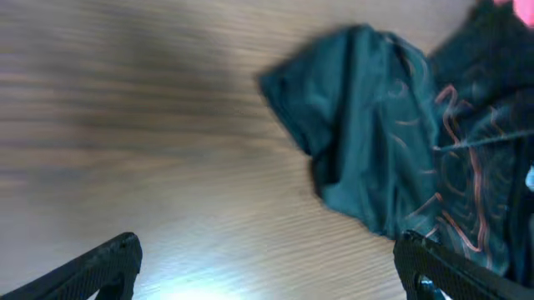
How far ahead along the tool axis is the black garment at pixel (410,124) from the TCP (inches)?
7.7 inches.
Give the lateral move that would center the gripper on the black garment at pixel (410,124). (Unit: inches)
5.9 inches to the right.
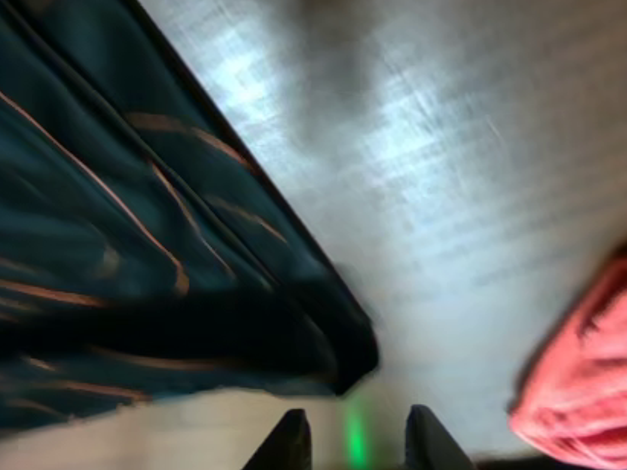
How far ahead along the tool axis is the black garment at pixel (104,276) from the TCP (inches)?
1.7 inches.
Give the lateral move that would center the gripper on the black garment at pixel (104,276). (Unit: inches)
2.6 inches to the left.
